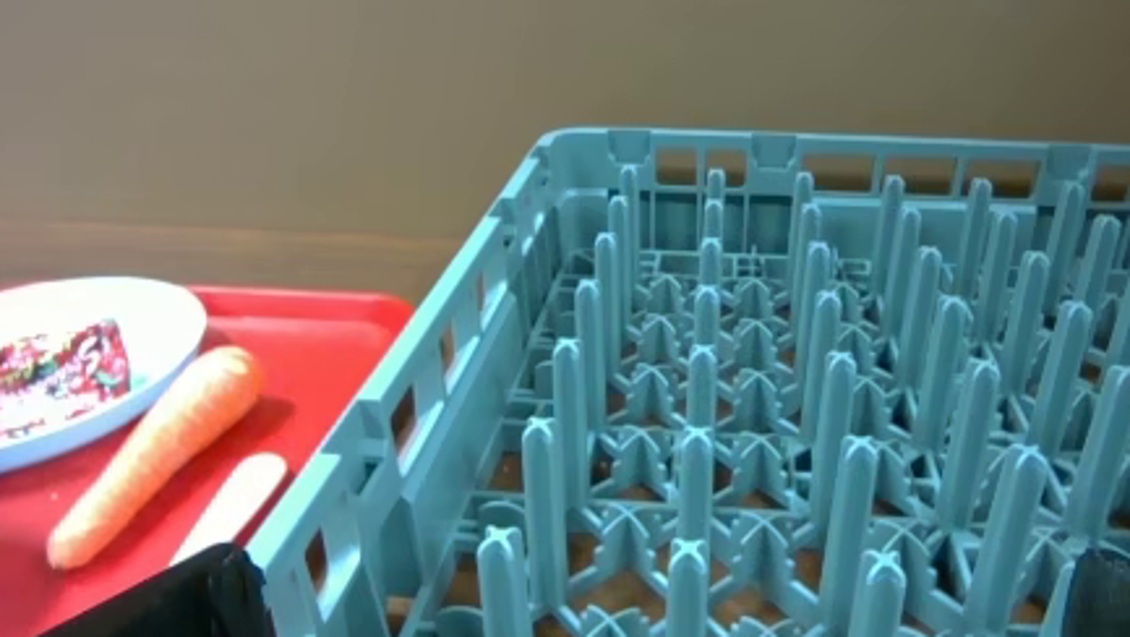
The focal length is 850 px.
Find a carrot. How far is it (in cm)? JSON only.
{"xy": [210, 398], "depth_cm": 40.0}
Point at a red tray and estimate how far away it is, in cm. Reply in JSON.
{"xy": [319, 335], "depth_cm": 50.8}
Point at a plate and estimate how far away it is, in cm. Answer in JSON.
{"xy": [157, 309], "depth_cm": 49.9}
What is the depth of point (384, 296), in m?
0.52
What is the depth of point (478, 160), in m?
0.62
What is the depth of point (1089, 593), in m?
0.09
